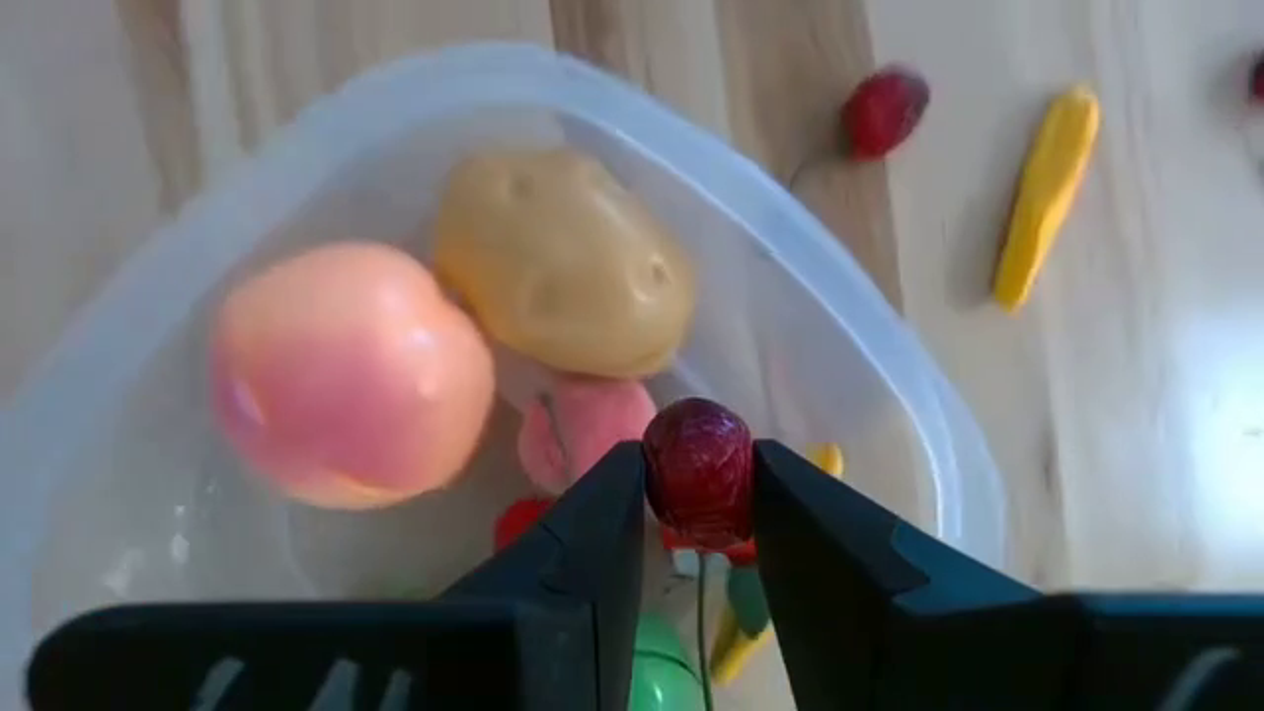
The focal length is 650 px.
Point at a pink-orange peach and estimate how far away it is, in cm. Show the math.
Pixel: (352, 386)
Edges: (309, 251), (393, 502)
Span in pixels = √((393 - 309)² + (502 - 251)²) = 265 px
True span ≈ 4.8 cm
Distance = focal length × true span / span in pixels = 650 × 4.8 / 265 = 11.8 cm
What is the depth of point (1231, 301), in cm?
19.3
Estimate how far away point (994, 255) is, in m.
0.181
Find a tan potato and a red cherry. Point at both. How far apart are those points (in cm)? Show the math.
Tan potato: pixel (563, 265), depth ≈ 12.2 cm
Red cherry: pixel (700, 447), depth ≈ 9.4 cm
Gap in the image plane ≈ 3.8 cm
Depth gap = 12.2 - 9.4 = 2.8 cm
Straight-line distance = √(gap in the image plane² + depth gap²) = √(3.8² + 2.8²) = 4.7 cm
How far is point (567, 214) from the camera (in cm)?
12.1
